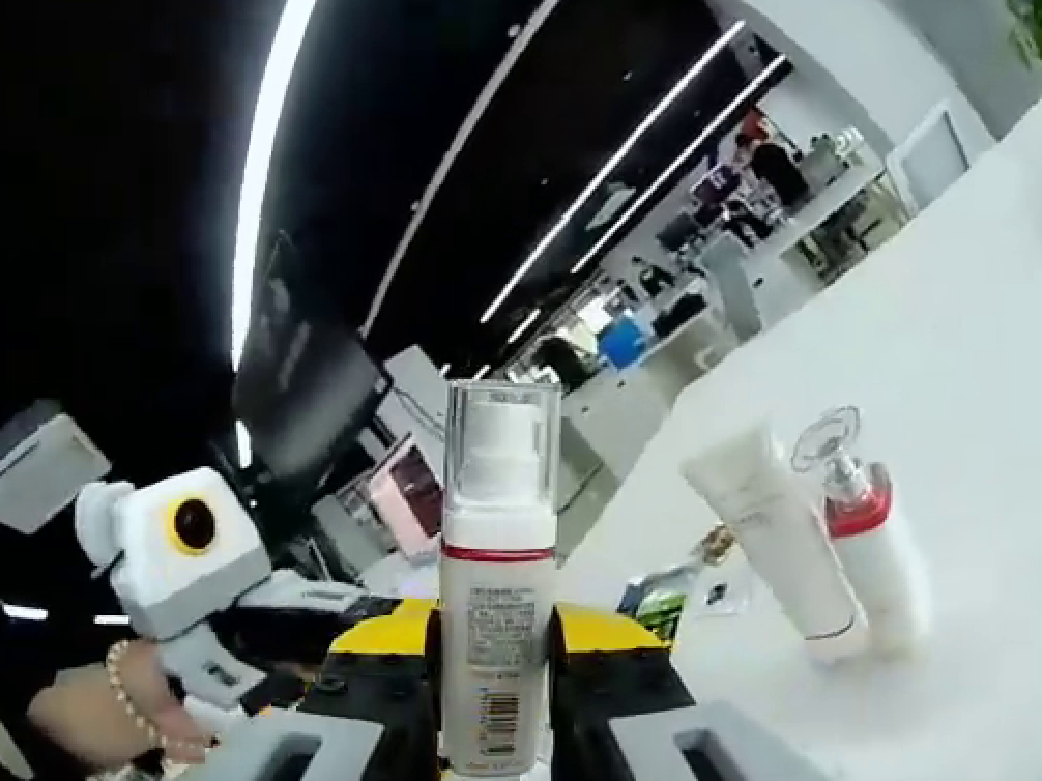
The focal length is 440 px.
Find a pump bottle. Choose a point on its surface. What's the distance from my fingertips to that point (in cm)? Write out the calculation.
Where the fingertips would meet: at (533, 596), depth ≈ 12.8 cm
Pump bottle: at (498, 581), depth ≈ 9.9 cm
Forward = object depth - fingertip depth = 9.9 - 12.8 = -2.9 cm
Right of the fingertips ≈ -1.1 cm
Down from the fingertips ≈ -1.7 cm
Distance = √(forward² + right² + down²) = √((-2.9)² + (-1.1)² + (-1.7)²) = 3.5 cm
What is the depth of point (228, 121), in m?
1.442
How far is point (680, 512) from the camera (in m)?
0.597
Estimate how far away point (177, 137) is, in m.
1.295
